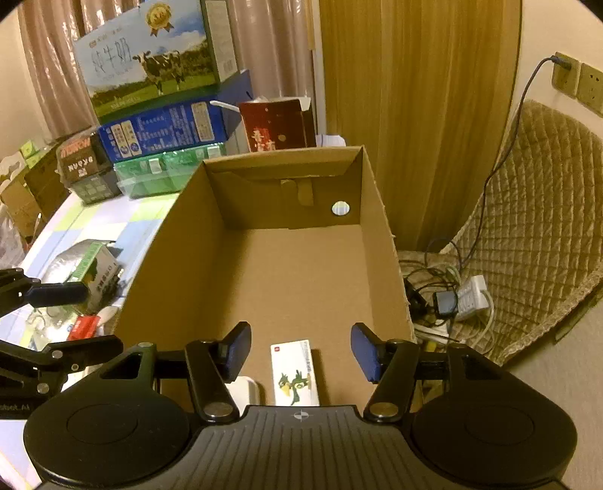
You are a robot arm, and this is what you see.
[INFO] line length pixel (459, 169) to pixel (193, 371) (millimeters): 827
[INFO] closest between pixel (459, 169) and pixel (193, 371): pixel (193, 371)
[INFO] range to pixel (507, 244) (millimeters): 536
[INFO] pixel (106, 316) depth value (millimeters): 319
